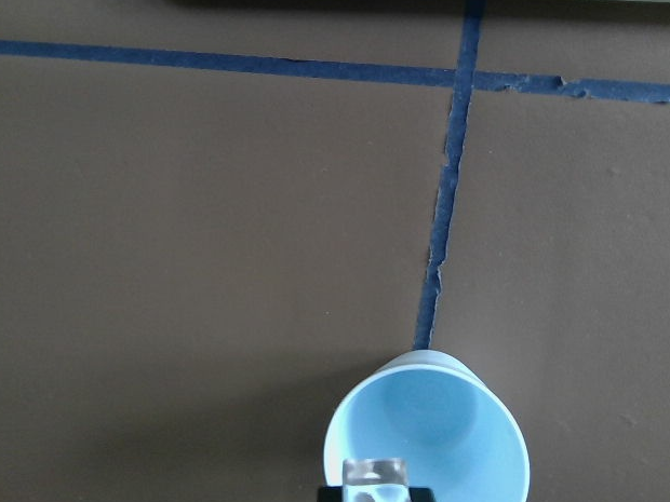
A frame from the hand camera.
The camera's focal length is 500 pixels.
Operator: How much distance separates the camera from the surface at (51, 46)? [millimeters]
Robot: About 323 millimeters.
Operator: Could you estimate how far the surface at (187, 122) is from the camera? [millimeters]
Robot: About 302 millimeters.
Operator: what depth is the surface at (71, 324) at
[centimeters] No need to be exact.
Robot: About 32 centimeters.
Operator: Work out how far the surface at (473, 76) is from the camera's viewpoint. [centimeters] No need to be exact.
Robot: About 27 centimeters.
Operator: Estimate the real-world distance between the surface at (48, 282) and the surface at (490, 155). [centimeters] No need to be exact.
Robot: About 28 centimeters.
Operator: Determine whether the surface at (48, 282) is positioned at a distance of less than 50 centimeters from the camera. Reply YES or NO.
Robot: YES.
